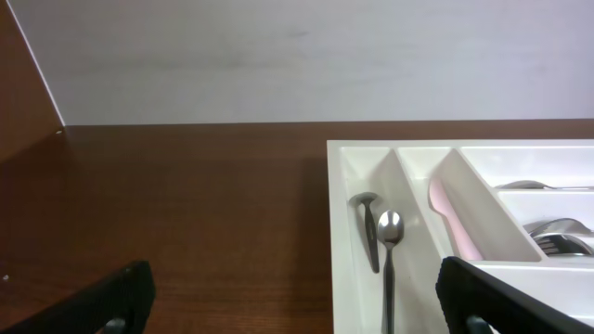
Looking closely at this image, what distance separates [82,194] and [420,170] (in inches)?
19.23

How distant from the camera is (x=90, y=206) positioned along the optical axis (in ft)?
1.346

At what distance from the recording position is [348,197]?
0.402 metres

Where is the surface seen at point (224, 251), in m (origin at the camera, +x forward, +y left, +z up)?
(0.329, 0.081, -0.092)

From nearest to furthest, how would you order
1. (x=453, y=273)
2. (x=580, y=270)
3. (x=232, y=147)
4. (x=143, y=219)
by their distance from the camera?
1. (x=453, y=273)
2. (x=580, y=270)
3. (x=143, y=219)
4. (x=232, y=147)

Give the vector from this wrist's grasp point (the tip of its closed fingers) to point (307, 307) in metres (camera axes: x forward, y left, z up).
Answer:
(0.173, -0.009, -0.091)

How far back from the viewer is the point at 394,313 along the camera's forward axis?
0.845ft

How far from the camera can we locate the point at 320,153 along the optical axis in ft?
1.667

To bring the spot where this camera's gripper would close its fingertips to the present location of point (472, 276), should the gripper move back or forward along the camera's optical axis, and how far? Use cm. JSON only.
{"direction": "back", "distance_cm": 1.7}

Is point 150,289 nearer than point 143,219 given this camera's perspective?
Yes

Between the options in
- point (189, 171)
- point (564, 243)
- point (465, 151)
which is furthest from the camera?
point (189, 171)

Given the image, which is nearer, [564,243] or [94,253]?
[564,243]

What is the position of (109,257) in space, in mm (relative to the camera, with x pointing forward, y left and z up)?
(329, 209, -99)

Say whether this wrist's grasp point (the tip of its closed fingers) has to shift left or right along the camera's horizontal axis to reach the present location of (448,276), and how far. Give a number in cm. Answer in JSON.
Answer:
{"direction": "right", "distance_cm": 4.6}

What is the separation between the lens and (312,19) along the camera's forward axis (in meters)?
0.529

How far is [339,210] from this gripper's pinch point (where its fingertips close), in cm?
21.3

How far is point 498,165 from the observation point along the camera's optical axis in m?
0.422

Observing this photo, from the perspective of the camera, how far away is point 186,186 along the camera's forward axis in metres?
0.441

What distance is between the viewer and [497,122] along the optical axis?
0.580 meters

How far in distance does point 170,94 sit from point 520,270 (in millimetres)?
617

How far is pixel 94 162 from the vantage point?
20.35 inches

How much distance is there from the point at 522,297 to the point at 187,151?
0.532m

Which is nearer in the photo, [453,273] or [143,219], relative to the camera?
[453,273]

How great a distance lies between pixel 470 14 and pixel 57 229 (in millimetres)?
705

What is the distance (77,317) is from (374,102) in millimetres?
591

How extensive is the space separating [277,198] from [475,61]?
0.455 m

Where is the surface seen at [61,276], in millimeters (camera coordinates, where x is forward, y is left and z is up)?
(309, 246, -114)
